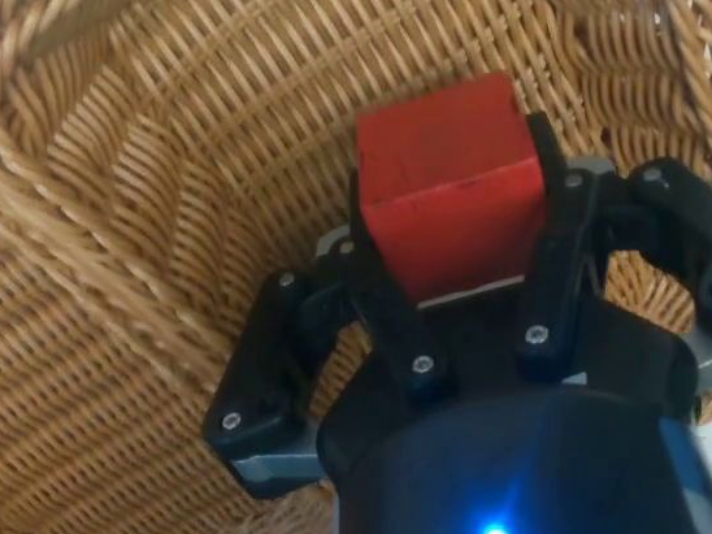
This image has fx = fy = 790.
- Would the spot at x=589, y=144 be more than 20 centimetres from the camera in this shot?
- yep
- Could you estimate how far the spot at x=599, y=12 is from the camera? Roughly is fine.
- approximately 26 centimetres
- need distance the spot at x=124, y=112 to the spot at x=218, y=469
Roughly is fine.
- approximately 20 centimetres
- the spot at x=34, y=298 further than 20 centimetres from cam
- yep
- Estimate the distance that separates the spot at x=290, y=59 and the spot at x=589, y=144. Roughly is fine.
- approximately 12 centimetres
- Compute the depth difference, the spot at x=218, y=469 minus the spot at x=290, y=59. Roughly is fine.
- approximately 12 centimetres
